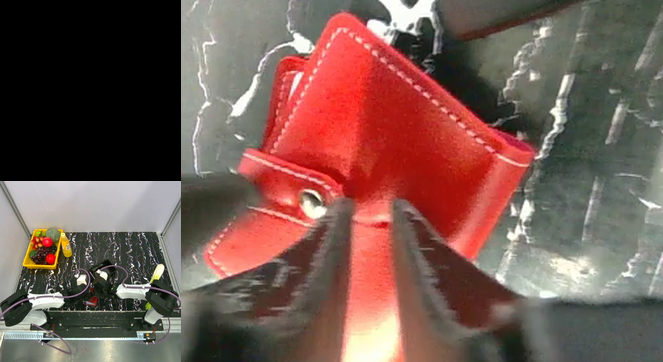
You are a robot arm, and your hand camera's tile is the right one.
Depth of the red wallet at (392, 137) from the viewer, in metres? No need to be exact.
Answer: About 0.14 m from the camera.
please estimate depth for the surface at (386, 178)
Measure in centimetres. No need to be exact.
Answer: Estimated at 14 cm.
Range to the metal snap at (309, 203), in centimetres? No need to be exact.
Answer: 15 cm or so.
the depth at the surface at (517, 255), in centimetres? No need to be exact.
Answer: Roughly 16 cm from the viewpoint.
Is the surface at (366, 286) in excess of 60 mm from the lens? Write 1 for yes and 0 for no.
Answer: 1
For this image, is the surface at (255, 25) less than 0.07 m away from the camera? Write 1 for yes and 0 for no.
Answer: 0
